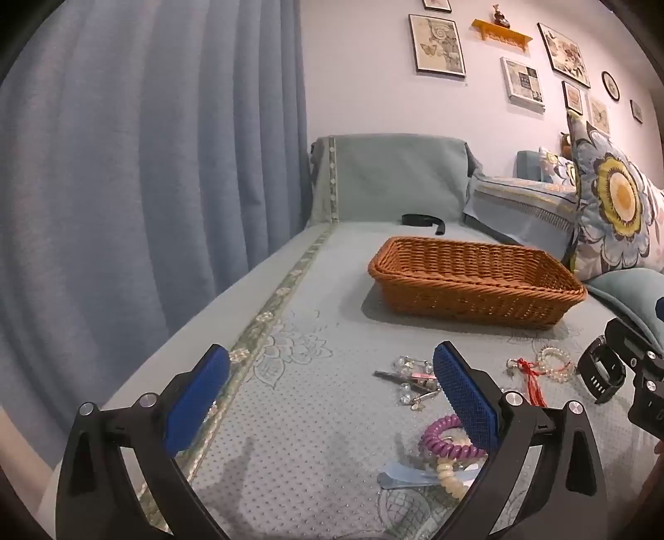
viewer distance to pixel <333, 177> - 1177 millimeters
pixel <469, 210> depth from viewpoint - 1042 millimeters
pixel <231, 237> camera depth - 627 millimeters
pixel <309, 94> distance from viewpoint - 1189 millimeters
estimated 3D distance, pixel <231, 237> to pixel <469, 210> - 1013 millimeters
